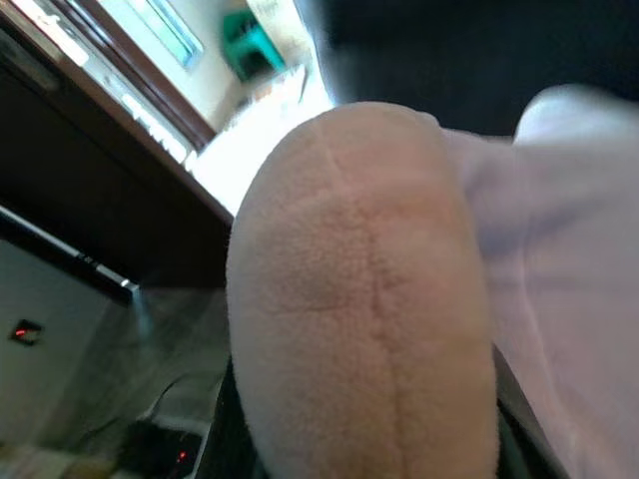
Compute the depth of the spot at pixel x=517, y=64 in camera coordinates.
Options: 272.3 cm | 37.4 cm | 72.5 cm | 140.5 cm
37.4 cm
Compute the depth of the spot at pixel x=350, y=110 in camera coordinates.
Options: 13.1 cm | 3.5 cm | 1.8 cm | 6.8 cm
6.8 cm
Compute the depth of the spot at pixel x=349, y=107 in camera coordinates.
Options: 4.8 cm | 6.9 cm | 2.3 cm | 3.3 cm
6.9 cm
